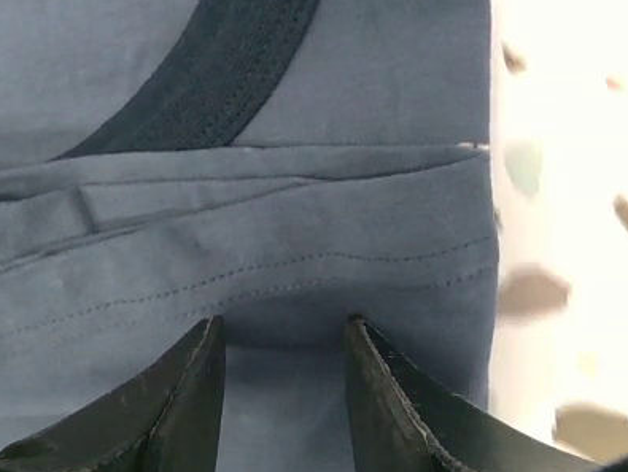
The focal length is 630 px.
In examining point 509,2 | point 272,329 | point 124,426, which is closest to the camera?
point 124,426

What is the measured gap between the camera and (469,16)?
12.6 centimetres

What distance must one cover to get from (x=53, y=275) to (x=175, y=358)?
61 mm

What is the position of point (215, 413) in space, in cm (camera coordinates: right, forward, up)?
(-2.0, 12.8, -3.7)

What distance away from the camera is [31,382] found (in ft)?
0.56

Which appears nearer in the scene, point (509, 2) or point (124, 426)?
point (124, 426)

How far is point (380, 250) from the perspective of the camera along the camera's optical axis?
13.7 cm

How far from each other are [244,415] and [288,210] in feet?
0.18

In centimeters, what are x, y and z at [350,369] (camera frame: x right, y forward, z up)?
(0.8, 13.6, -2.9)

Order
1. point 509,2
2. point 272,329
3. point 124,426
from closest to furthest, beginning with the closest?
point 124,426
point 509,2
point 272,329

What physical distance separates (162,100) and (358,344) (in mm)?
71

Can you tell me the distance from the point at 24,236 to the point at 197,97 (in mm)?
60

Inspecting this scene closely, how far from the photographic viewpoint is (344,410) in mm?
152

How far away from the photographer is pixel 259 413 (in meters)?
0.16

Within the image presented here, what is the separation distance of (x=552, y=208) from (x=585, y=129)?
0.057ft

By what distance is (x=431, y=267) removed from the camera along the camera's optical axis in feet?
0.45

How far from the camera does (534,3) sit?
12.5 centimetres

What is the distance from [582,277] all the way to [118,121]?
111mm

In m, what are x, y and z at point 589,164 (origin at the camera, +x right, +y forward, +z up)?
(0.056, 0.130, 0.015)

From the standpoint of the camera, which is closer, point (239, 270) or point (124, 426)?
point (124, 426)

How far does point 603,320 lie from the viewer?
138mm

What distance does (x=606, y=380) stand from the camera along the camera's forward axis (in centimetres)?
14.1

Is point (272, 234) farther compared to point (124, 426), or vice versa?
point (272, 234)
